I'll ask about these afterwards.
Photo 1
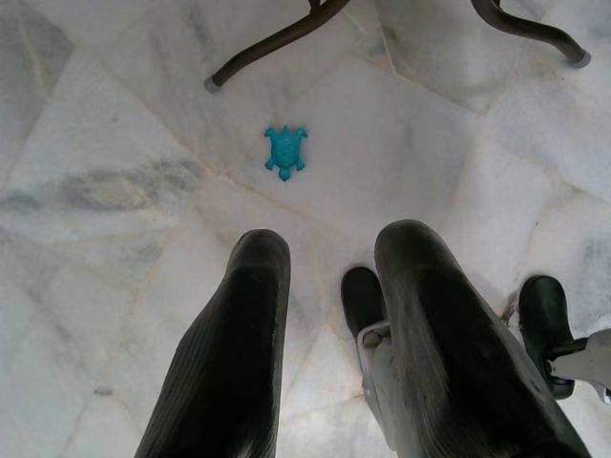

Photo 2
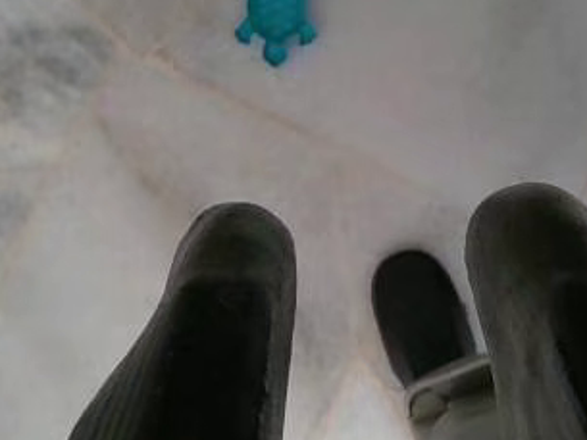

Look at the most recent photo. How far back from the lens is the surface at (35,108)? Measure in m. 0.683 m.
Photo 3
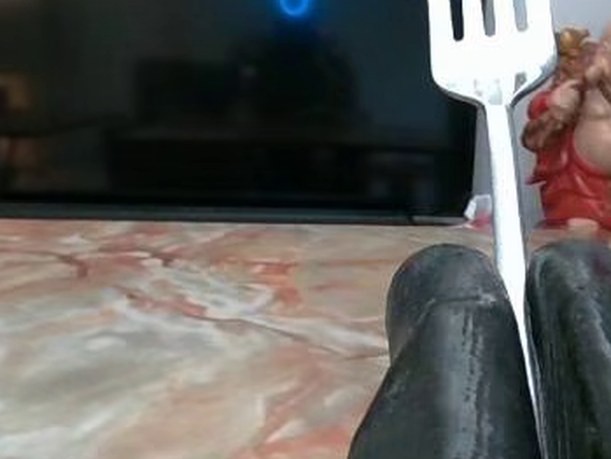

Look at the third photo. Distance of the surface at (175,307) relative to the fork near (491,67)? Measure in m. I get 0.530 m.
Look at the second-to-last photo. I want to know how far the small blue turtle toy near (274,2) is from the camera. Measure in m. Roughly 0.643 m.
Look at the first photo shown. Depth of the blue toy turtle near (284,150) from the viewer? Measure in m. Estimated at 0.658 m.
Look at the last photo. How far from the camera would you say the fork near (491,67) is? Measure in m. The camera is 0.127 m from the fork near (491,67).
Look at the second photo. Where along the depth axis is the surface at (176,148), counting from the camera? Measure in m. Somewhere near 0.667 m.
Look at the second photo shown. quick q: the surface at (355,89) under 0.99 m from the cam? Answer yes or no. Yes.
